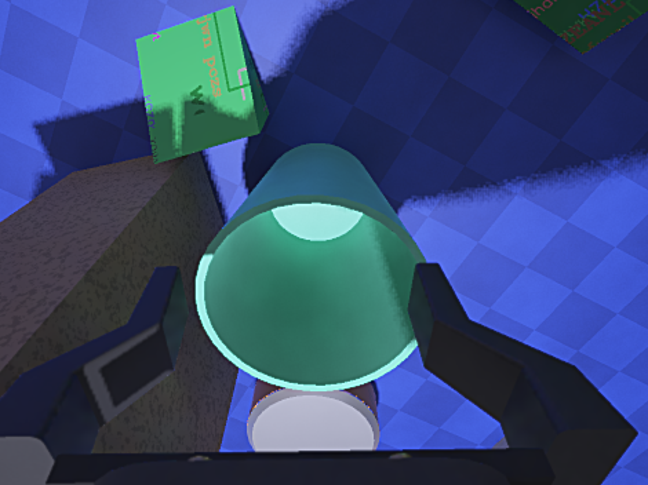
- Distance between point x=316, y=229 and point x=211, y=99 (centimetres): 9.3 cm
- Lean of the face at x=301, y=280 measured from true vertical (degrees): 7°
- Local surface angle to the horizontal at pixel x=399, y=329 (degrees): 83°
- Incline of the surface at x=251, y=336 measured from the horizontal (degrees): 83°
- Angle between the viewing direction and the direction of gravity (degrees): 29°
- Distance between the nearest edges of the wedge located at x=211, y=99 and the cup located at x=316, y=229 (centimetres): 1.7 cm
